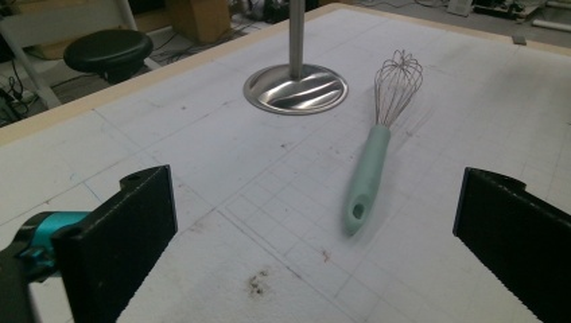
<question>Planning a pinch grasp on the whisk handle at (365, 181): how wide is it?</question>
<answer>About 0.023 metres, judging by the image.</answer>
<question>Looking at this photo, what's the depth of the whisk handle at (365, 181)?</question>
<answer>I'd estimate 0.257 metres.</answer>
